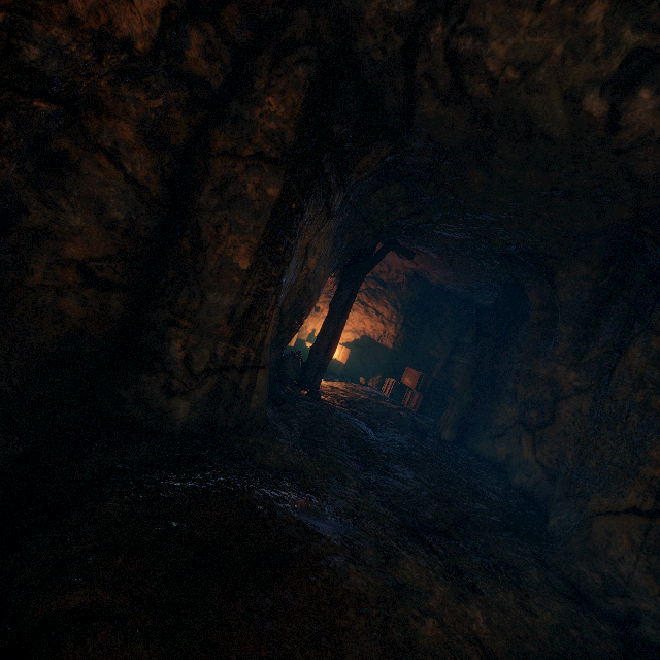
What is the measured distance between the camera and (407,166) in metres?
5.32

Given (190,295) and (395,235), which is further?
(395,235)

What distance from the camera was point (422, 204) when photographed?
624cm

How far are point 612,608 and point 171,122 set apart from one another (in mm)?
6719

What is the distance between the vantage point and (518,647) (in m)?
2.44

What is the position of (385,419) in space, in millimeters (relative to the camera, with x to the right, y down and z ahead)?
(1413, 2285, 8453)

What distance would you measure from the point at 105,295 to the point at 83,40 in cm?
211

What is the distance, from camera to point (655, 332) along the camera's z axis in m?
4.51

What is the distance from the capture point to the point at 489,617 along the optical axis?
2.60m

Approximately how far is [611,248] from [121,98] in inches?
262

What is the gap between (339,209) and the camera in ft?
18.6

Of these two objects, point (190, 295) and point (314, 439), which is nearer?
point (190, 295)

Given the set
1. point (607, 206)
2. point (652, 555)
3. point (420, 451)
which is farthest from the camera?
point (420, 451)

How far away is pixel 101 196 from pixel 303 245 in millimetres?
2366

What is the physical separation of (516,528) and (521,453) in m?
3.01

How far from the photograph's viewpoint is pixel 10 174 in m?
2.38

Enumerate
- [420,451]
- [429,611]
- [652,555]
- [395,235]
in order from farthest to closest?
[395,235] > [420,451] > [652,555] > [429,611]

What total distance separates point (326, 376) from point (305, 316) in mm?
4936

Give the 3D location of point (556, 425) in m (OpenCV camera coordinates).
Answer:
(4.24, 1.79, 6.18)

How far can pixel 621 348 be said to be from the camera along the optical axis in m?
5.18

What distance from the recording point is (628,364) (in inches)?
192

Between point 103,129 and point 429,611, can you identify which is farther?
point 103,129

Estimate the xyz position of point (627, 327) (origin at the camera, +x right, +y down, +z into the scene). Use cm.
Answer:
(469, -4, 521)
